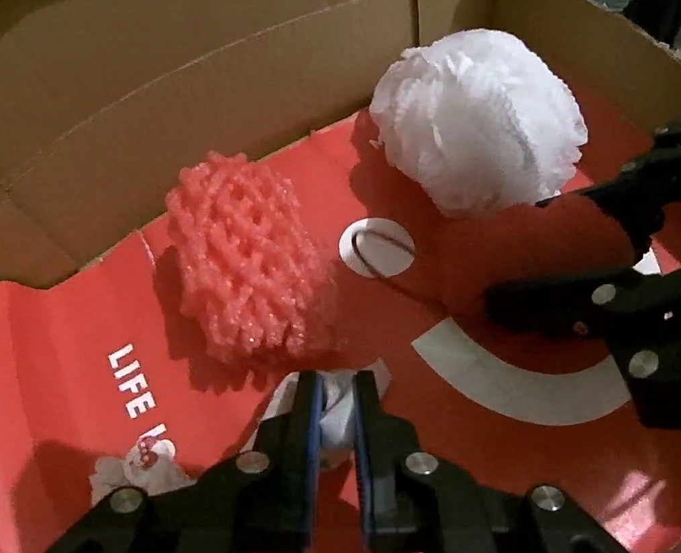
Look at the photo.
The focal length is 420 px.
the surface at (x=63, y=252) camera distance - 167 millimeters
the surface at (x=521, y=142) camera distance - 135 millimeters
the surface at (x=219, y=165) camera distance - 126 millimeters
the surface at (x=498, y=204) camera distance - 150 millimeters
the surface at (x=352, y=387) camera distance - 113 millimeters
